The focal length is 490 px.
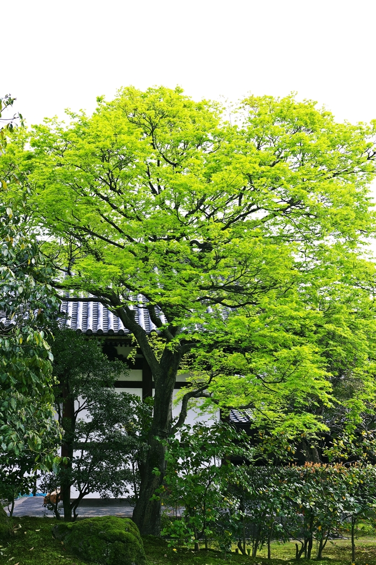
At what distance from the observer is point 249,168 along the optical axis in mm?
7691

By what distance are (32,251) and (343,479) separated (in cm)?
667

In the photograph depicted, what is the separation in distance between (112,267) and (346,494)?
545 cm

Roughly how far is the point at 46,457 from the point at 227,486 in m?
3.89

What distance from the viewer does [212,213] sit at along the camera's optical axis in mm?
9078

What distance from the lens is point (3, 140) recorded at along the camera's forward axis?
604 centimetres

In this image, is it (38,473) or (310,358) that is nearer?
(310,358)

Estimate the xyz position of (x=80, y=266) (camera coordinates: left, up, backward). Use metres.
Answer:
(1.80, 0.27, -8.27)

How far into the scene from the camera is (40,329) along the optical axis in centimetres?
841

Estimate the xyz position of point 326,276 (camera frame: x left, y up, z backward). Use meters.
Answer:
(-2.30, 0.10, -8.21)

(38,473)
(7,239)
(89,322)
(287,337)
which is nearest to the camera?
(7,239)

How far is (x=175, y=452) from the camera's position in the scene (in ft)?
25.4

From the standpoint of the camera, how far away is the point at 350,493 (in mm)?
8609

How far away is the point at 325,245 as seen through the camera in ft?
28.3

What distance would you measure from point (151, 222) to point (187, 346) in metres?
2.76

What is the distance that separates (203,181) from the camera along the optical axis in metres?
8.05

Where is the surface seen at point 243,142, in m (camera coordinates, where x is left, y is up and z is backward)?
(-0.95, 2.38, -8.39)

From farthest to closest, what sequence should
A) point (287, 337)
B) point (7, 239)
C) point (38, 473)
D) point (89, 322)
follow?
point (89, 322), point (38, 473), point (287, 337), point (7, 239)

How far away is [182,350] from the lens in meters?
9.66

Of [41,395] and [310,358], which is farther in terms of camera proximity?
[310,358]

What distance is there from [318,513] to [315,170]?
18.9 ft

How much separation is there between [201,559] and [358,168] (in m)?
7.35

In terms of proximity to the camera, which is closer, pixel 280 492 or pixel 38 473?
pixel 280 492
